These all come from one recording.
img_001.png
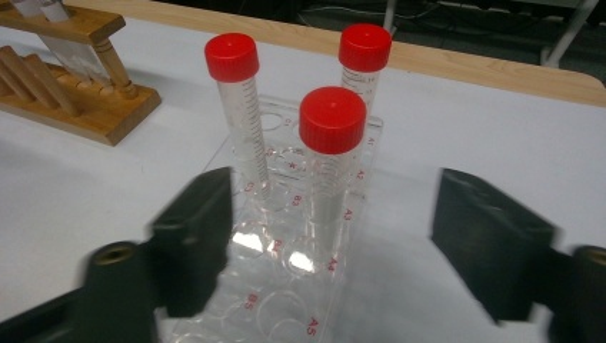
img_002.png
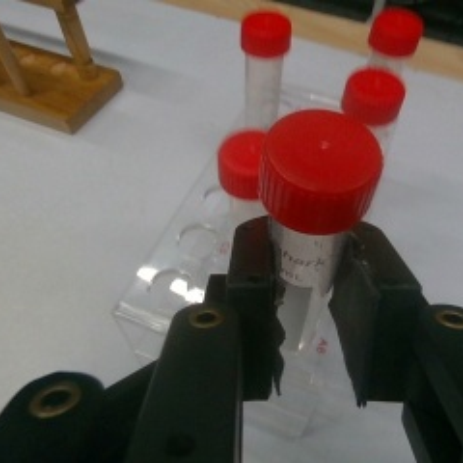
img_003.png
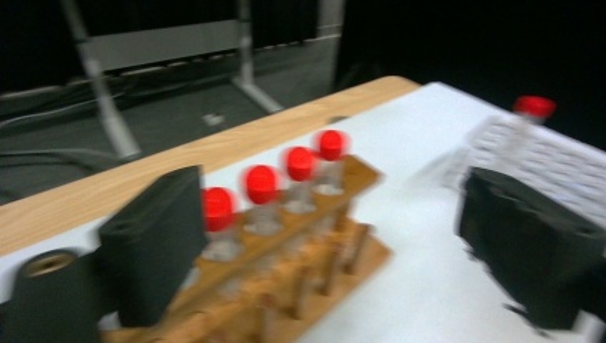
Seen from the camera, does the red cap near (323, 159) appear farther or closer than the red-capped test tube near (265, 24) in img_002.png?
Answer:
closer
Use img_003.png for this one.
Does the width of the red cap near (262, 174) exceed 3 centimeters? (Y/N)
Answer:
N
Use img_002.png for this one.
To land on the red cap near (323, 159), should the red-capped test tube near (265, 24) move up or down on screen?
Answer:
down
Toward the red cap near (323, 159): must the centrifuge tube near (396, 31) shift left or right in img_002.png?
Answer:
left
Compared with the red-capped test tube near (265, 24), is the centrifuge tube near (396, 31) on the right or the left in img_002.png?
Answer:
right
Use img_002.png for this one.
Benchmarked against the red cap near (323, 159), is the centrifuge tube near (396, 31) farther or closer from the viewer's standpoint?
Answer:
farther
